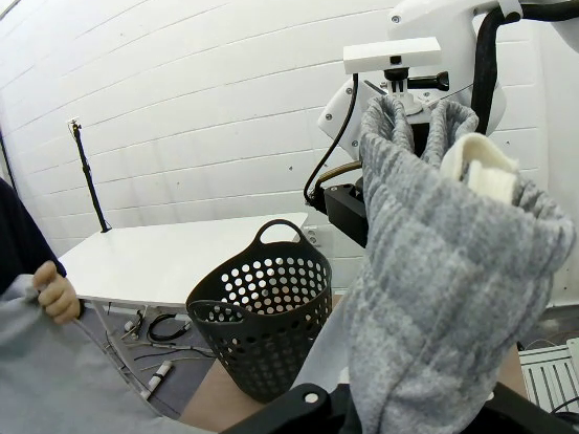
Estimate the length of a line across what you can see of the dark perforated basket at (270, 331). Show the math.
Actual size ≈ 22.8 cm
Edge pixels: (219, 358), (327, 262)
Size in the image = √((327 − 219)² + (358 − 262)²) = 144 px
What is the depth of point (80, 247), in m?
1.436
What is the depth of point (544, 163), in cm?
154.3
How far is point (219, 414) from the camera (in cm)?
57.2
